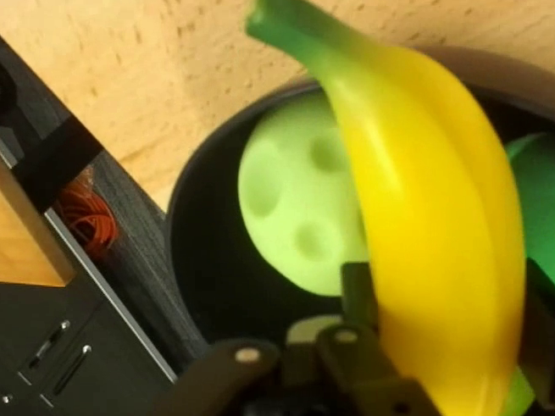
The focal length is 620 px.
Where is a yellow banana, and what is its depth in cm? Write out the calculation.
Pixel: (431, 172)
Endpoints: (364, 216), (505, 155)
Apparent size = sqrt((505 - 364)^2 + (216 - 155)^2) = 154 px
True size: about 3.4 cm
Depth = focal length * true size / apparent size = 620 * 3.4 / 154 = 13.7 cm
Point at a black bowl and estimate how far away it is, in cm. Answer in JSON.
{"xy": [243, 302], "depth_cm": 23.5}
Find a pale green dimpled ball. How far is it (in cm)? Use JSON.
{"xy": [288, 145], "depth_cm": 16.1}
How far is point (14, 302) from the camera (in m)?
1.218
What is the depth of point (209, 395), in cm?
10.4
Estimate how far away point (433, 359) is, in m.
0.142
